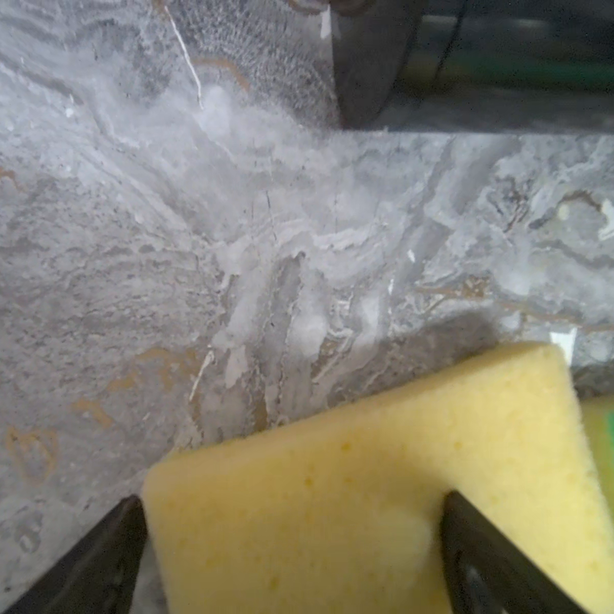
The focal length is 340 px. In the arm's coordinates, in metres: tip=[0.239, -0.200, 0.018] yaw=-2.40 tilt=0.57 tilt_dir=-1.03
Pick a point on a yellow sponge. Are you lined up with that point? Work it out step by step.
Yellow sponge: at (293, 517)
Going straight down, the gripper lands at: (290, 508)
Offset right in the image ≈ 0.000 m
Offset up in the image ≈ 0.001 m
Image right, in the arm's axes = (cos(yaw), sin(yaw)) = (cos(-2.40), sin(-2.40)) = (-0.737, -0.675)
Image up, in the arm's axes = (-sin(yaw), cos(yaw)) = (0.675, -0.737)
Move = offset right × image right + offset up × image up = 0.000 × (-0.737, -0.675) + 0.001 × (0.675, -0.737) = (0.001, -0.001) m
Target = tip + move = (0.239, -0.200) + (0.001, -0.001) = (0.240, -0.201) m
Distance to move = √(0.001² + (-0.001)²) = 0.001 m
Lined up (within 0.02 m)? 0.001 < 0.02, so yes
